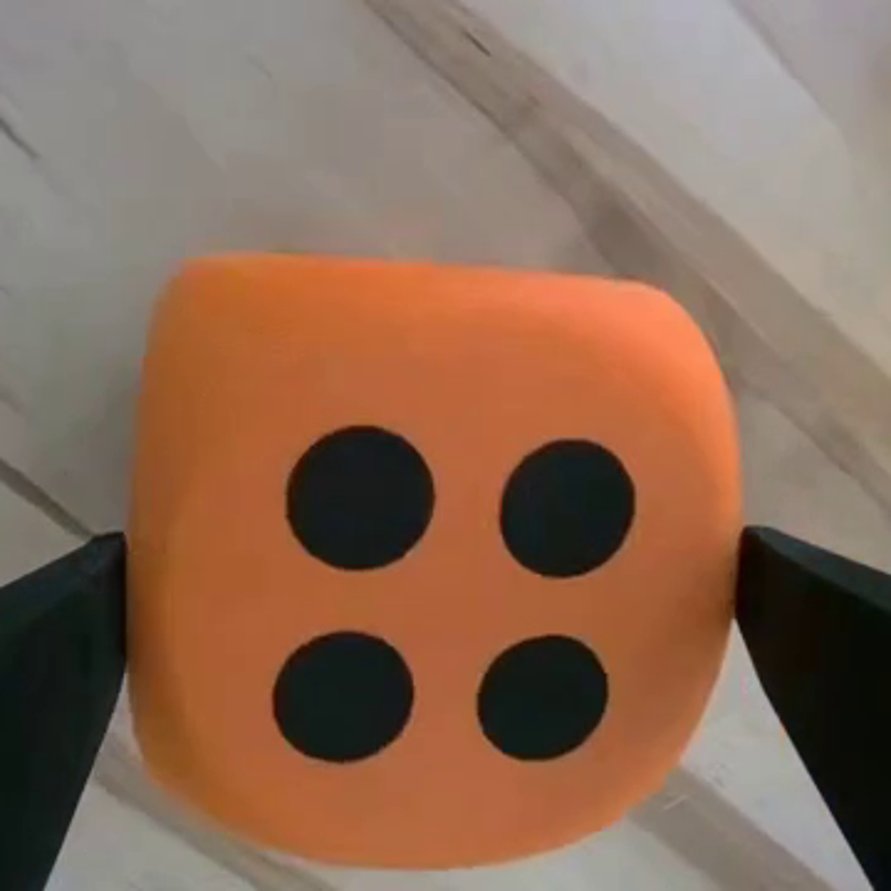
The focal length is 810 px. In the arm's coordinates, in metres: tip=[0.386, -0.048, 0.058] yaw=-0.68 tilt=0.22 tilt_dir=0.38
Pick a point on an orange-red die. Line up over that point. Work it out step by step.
Orange-red die: pixel (436, 516)
Where the gripper would land: (457, 579)
Offset right in the picture ≈ -0.004 m
Offset up in the picture ≈ 0.012 m
Picture right, in the arm's axes = (cos(yaw), sin(yaw)) = (cos(-0.68), sin(-0.68)) = (0.778, -0.629)
Picture up, in the arm's axes = (-sin(yaw), cos(yaw)) = (0.629, 0.778)
Move = offset right × picture right + offset up × picture up = -0.004 × (0.778, -0.629) + 0.012 × (0.629, 0.778) = (0.004, 0.012) m
Goal = tip + move = (0.386, -0.048) + (0.004, 0.012) = (0.390, -0.036) m
Distance to move = √(0.004² + 0.012²) = 0.013 m
Lined up before moving (within 0.02 m)? 0.013 < 0.02, so yes
